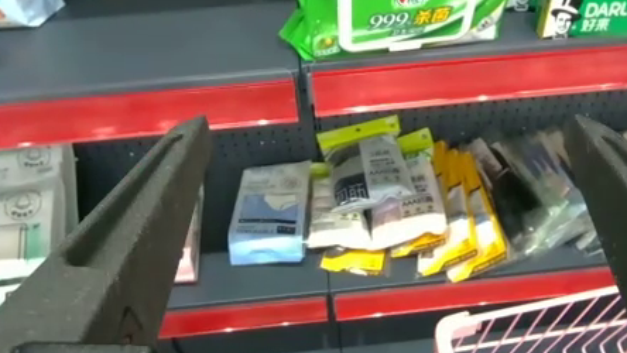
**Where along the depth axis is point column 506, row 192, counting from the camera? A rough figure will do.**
I'd say 72 centimetres.

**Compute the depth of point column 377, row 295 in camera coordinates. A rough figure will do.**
70 centimetres from the camera.

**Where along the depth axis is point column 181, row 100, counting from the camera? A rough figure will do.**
I'd estimate 42 centimetres.

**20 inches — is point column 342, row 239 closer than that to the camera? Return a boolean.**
false

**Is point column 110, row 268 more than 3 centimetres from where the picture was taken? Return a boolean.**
true

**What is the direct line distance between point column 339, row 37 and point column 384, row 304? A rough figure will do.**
That's roughly 46 centimetres.

